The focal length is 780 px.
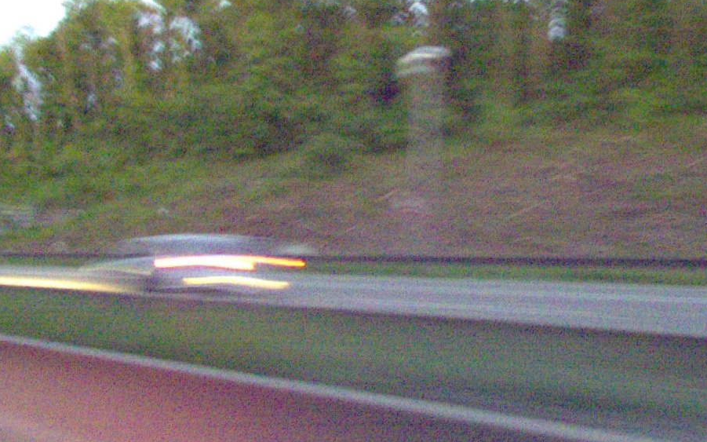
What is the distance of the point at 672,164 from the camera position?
40.5m

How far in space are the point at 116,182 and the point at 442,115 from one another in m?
34.7

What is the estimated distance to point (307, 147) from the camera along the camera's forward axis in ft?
230

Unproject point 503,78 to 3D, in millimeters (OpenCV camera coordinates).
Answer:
(11011, -10173, 57293)

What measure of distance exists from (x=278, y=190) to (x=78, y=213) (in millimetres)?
23241

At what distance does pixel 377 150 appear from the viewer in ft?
198

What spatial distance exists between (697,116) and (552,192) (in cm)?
1231

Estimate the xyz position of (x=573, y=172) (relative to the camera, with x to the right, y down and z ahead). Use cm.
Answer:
(1229, -261, 4318)

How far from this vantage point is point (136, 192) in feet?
243

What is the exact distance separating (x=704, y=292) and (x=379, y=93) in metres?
56.8

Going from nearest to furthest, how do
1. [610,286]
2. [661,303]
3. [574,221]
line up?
[661,303] → [610,286] → [574,221]

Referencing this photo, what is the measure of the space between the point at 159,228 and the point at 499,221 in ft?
97.0

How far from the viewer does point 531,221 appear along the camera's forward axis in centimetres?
3834

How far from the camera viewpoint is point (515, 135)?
2109 inches

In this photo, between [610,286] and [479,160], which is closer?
[610,286]

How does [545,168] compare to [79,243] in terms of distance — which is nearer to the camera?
[545,168]

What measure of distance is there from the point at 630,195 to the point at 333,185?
78.0ft

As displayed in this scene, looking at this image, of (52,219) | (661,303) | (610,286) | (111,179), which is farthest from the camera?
(111,179)

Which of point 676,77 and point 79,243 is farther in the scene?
point 79,243

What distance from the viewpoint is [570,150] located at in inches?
1852

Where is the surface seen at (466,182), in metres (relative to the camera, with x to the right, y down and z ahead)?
(6.81, -2.26, 46.97)

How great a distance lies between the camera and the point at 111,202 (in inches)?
2923

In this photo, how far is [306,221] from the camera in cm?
5043
